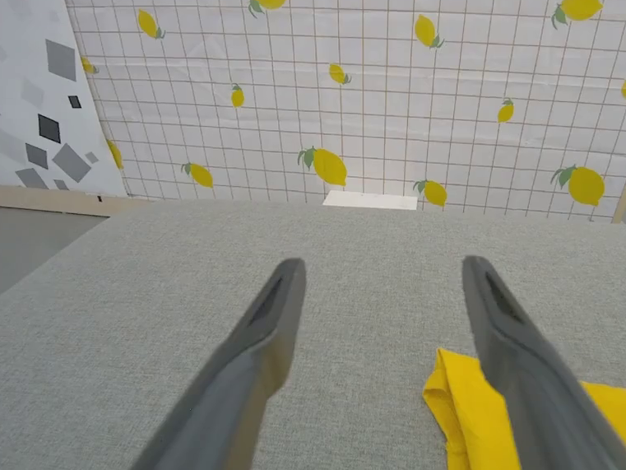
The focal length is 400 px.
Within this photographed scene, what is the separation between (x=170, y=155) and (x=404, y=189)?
0.596m

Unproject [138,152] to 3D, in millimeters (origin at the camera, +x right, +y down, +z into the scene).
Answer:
(-440, -211, 1092)

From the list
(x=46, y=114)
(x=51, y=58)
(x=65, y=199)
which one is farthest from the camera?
(x=65, y=199)

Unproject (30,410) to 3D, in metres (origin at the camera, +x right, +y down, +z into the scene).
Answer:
(-0.169, 0.105, 0.256)

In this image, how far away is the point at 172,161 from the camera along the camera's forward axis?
107.8 cm

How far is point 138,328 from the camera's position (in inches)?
11.99

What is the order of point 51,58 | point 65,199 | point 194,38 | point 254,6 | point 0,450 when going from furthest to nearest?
point 65,199, point 51,58, point 194,38, point 254,6, point 0,450

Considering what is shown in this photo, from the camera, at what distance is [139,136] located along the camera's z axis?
106.4cm

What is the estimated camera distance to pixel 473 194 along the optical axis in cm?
90.1

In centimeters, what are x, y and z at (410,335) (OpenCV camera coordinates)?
(6.7, 6.8, 26.5)

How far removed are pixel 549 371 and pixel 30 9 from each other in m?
1.228

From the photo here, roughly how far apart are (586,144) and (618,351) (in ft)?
2.340

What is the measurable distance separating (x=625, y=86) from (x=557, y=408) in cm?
91.7

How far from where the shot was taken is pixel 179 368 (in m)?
0.268

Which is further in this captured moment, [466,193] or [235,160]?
[235,160]

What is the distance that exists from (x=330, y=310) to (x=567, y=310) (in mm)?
175

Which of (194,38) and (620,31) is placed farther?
(194,38)

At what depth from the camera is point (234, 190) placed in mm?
1076

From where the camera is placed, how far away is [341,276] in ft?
1.085

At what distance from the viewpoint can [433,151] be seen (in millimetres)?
877

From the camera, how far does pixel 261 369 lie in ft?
0.256

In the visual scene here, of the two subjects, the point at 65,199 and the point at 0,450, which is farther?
the point at 65,199

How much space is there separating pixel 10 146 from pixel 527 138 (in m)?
1.343
